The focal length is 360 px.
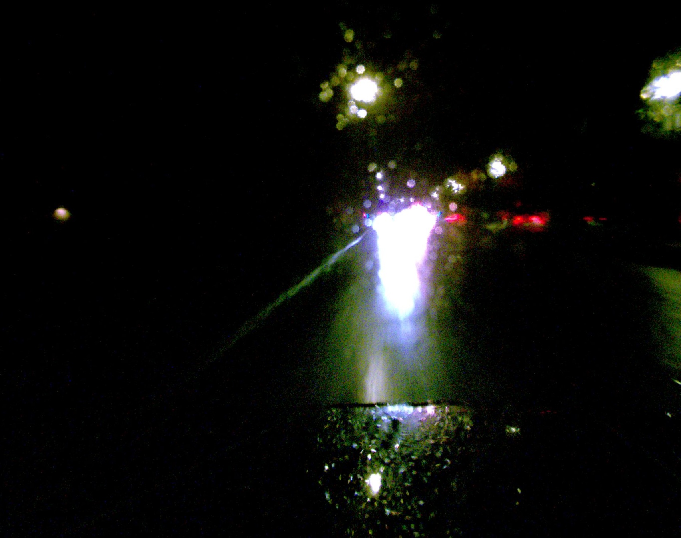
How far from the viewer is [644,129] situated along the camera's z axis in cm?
3515

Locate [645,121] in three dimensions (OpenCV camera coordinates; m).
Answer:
(34.22, -16.20, 35.06)

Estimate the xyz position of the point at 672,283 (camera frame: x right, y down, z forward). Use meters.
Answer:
(7.11, 0.38, 7.05)

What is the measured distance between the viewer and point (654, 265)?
8645 mm

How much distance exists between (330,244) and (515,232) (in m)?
12.0

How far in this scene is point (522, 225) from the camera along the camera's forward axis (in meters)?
32.3

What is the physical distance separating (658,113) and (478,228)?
25492 mm

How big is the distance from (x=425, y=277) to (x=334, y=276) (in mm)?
2605

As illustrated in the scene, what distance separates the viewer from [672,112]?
3104 centimetres

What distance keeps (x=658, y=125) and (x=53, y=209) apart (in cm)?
5932

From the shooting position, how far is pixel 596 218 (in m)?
29.7

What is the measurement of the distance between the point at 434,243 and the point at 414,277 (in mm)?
11435

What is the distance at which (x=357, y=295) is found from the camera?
7.96 metres

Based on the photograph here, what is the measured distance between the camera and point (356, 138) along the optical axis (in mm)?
21400

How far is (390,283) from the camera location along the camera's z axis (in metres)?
9.17

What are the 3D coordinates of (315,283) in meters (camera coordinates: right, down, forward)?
(-0.60, 0.35, 9.92)

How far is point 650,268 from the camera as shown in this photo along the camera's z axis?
28.3 ft
